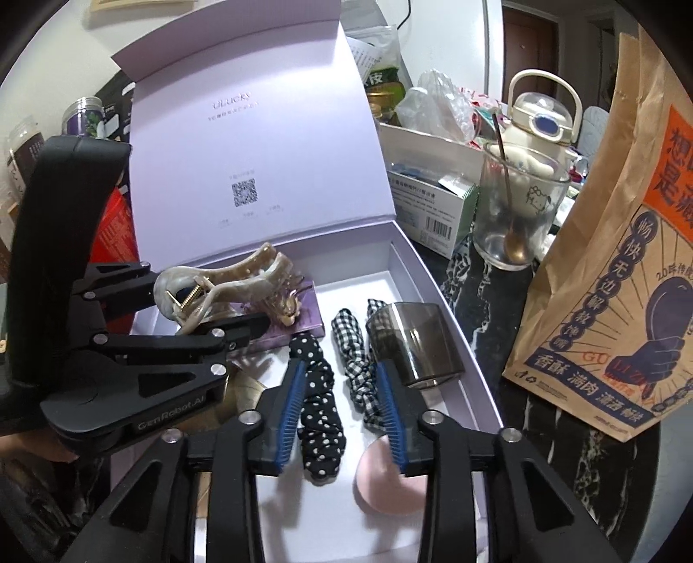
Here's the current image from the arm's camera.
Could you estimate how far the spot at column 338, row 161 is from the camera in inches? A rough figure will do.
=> Around 7 inches.
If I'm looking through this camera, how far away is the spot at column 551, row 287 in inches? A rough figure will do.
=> Around 6 inches.
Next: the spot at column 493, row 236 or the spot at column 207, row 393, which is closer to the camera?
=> The spot at column 207, row 393.
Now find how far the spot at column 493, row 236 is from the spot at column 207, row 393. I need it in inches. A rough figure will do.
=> Around 10 inches.
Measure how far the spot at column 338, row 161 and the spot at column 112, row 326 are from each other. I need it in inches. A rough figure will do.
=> Around 10 inches.
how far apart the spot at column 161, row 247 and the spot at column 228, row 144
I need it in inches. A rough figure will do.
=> Around 4 inches.
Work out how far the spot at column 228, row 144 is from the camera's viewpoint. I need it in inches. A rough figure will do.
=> Around 7 inches.
